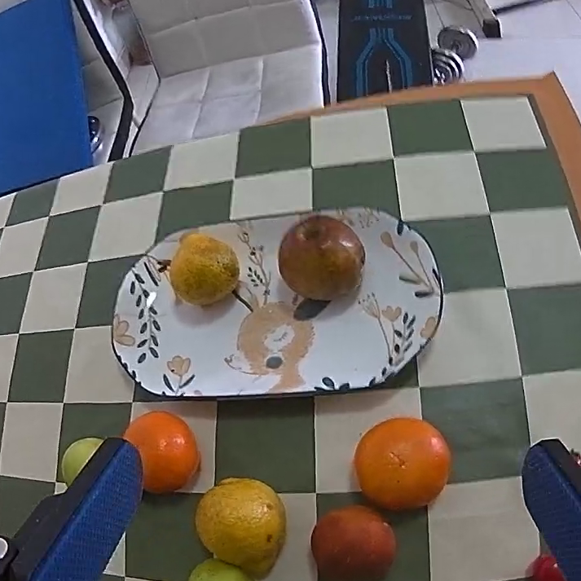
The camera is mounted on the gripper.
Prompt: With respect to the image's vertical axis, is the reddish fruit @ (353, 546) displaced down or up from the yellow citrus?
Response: down

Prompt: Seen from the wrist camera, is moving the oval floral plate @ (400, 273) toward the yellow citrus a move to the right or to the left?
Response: left

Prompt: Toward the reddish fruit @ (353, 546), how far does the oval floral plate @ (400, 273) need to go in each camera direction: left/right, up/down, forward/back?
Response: 4.2 cm to the left, 17.3 cm down and 11.5 cm back

